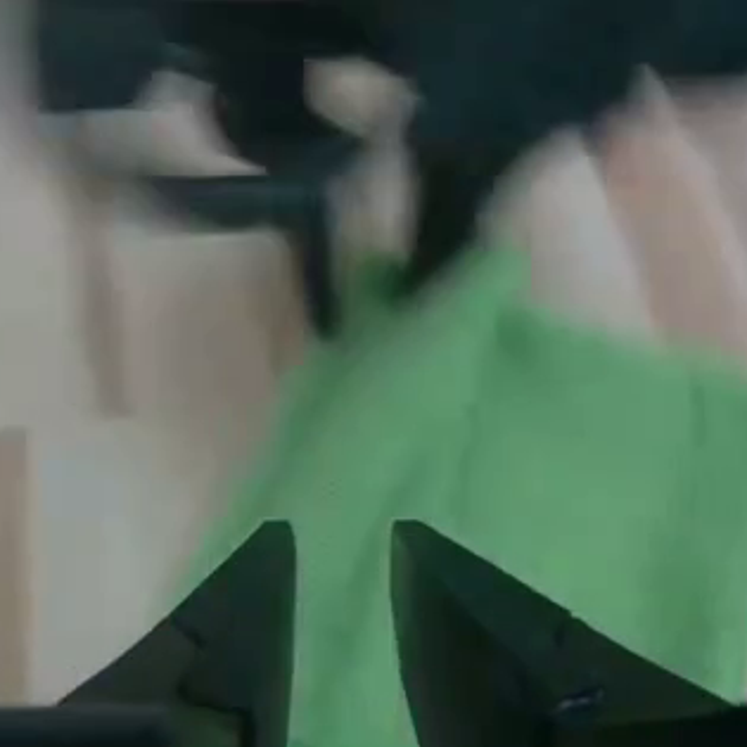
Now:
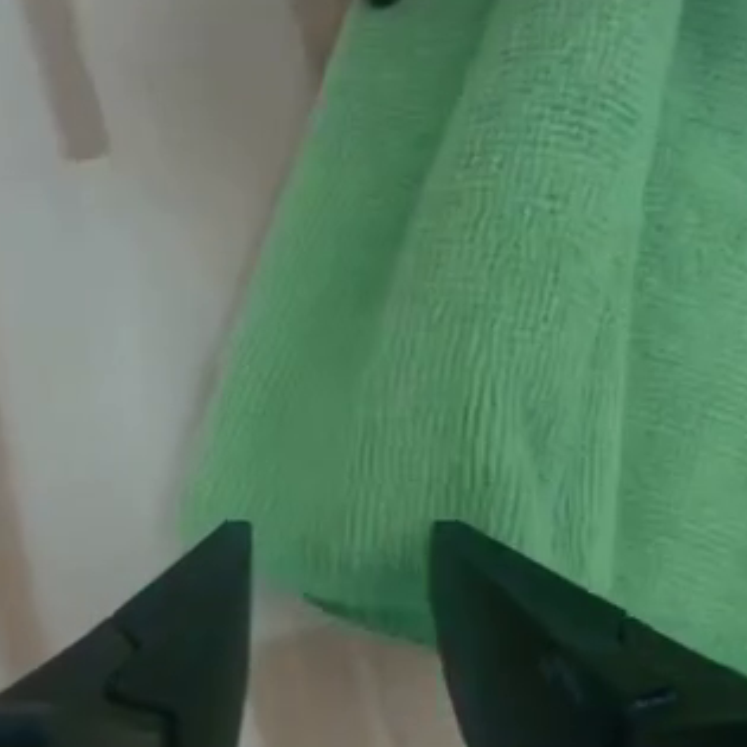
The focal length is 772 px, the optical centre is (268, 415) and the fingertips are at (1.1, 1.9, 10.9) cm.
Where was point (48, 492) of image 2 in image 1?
[51, 642]
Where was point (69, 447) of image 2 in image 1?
[72, 612]
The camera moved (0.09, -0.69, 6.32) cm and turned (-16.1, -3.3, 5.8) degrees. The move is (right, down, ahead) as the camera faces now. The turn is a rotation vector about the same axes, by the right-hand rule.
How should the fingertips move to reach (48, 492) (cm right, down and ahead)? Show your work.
In image 1: (51, 642)
Lens distortion: small
With the camera's turn undone = (51, 642) rotated by (16.1, 3.3, -5.8) degrees = (119, 435)
Disparity in x = 119 − 48 = 71 px
Pixels from centre = 119 − 268 = -149 px
Depth = (focal length × move right − pixels from centre × move ahead) / disparity = (772 × 0.09 − (-149) × 6.32) / 71 = (69.48 − (-941.68)) / 71 = 1011.16 / 71 = 14.2 cm
Right of the camera = (x − centre x) × depth / focal length = (48 − 268) × 14.2 / 772 = -4.0 cm
Down from the camera = (y − centre y) × depth / focal length = (492 − 415) × 14.2 / 772 = 1.4 cm
Offset = (right, down, depth) − fingertips = (-4.0, 1.4, 14.2) − (1.1, 1.9, 10.9) = (-5.1, -0.5, 3.3) cm
Would the fingertips close on that exact spot? no
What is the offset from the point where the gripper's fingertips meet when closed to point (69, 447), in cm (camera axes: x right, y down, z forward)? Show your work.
In image 1: (72, 612)
Lens distortion: small
With the camera's turn undone = (72, 612) rotated by (16.1, 3.3, -5.8) degrees = (134, 406)
Disparity in x = 134 − 69 = 65 px
Pixels from centre = 134 − 268 = -134 px
Depth = (focal length × move right − pixels from centre × move ahead) / disparity = (772 × 0.09 − (-134) × 6.32) / 65 = (69.48 − (-846.88)) / 65 = 916.36 / 65 = 14.1 cm
Right of the camera = (x − centre x) × depth / focal length = (69 − 268) × 14.1 / 772 = -3.6 cm
Down from the camera = (y − centre y) × depth / focal length = (447 − 415) × 14.1 / 772 = 0.6 cm
Offset = (right, down, depth) − fingertips = (-3.6, 0.6, 14.1) − (1.1, 1.9, 10.9) = (-4.7, -1.3, 3.2) cm
Would the fingertips close on that exact spot? no
